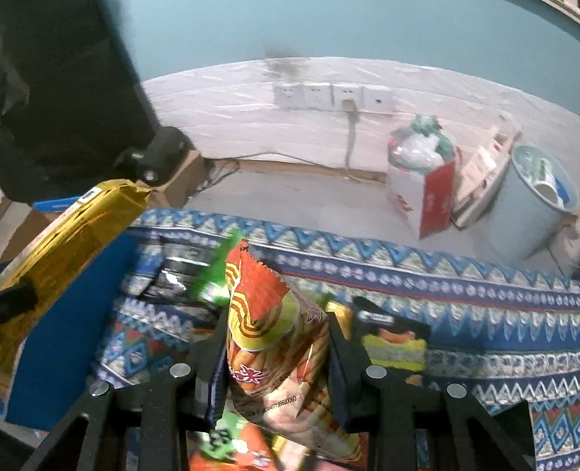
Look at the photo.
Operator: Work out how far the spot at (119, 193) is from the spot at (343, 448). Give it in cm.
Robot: 19.8 centimetres
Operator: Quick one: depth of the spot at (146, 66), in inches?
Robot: 28.7 inches
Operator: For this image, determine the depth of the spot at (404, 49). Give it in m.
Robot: 0.525 metres
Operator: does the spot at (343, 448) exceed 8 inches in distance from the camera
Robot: nope
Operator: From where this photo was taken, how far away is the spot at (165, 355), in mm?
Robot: 258 millimetres
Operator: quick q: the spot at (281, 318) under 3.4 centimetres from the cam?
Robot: nope
